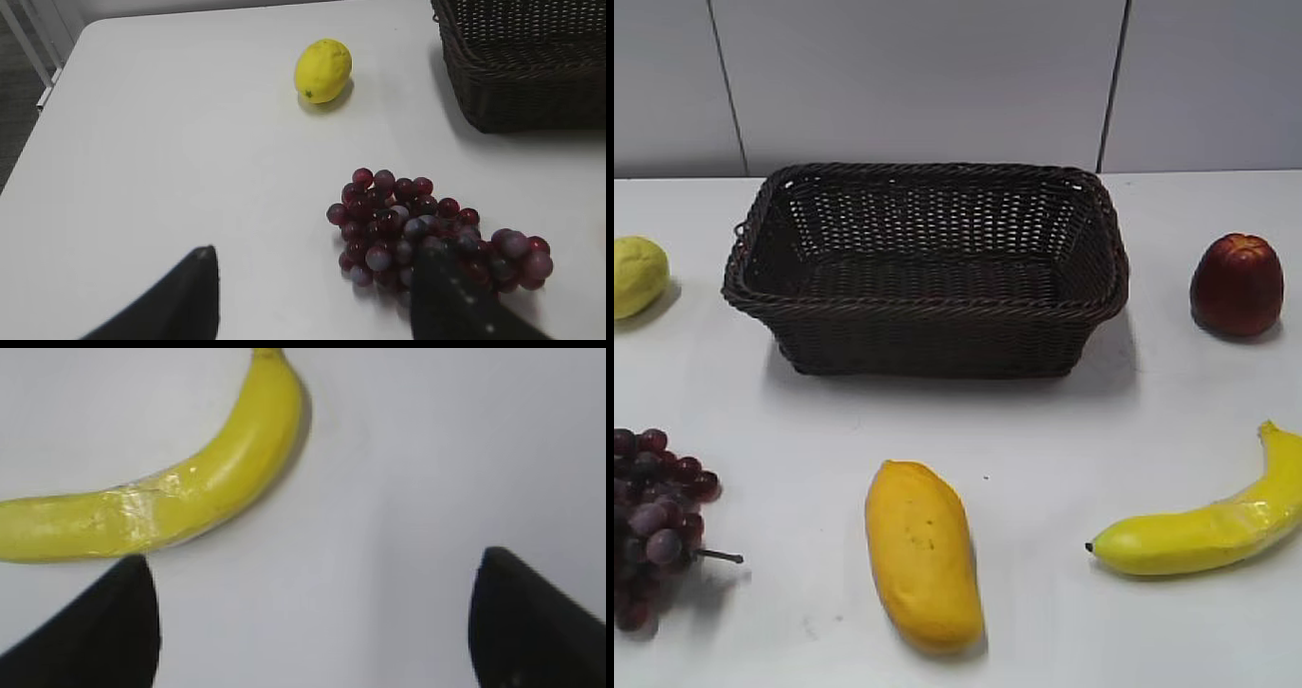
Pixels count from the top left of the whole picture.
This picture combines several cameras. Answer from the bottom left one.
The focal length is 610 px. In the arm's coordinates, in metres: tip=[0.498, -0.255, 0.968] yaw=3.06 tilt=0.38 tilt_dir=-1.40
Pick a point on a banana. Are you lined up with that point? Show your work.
Banana: pixel (155, 478)
Going straight down, the gripper lands at: (344, 504)
Error right in the picture ≈ -0.086 m
Error up in the picture ≈ 0.014 m
Picture right, in the arm's axes = (cos(yaw), sin(yaw)) = (cos(3.06), sin(3.06)) = (-0.997, 0.082)
Picture up, in the arm's axes = (-sin(yaw), cos(yaw)) = (-0.082, -0.997)
Move = error right · picture right + error up · picture up = -0.086 · (-0.997, 0.082) + 0.014 · (-0.082, -0.997) = (0.085, -0.021) m
Goal = tip + move = (0.498, -0.255) + (0.085, -0.021) = (0.583, -0.276) m
Length of the move = √(0.085² + (-0.021)²) = 0.088 m
Lined up (within 0.02 m)? 0.088 ≥ 0.02, so no
